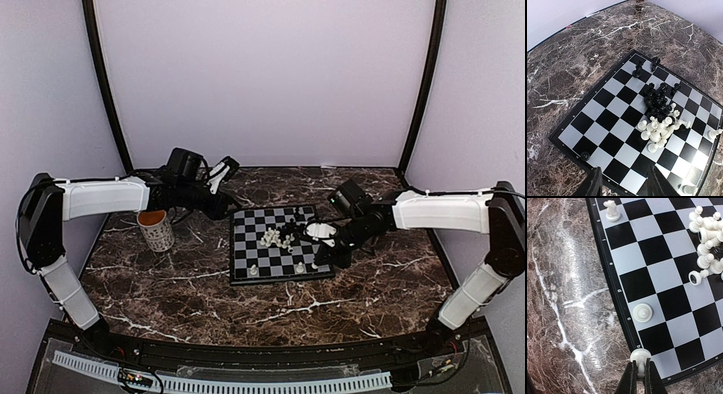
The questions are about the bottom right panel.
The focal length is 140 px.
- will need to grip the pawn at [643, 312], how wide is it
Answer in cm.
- 2.0 centimeters.
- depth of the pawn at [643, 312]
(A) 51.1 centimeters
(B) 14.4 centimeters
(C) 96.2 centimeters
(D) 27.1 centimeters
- B
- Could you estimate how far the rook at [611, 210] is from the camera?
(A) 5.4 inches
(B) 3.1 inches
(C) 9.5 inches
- A
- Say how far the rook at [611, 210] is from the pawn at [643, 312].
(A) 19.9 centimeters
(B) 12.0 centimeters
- B
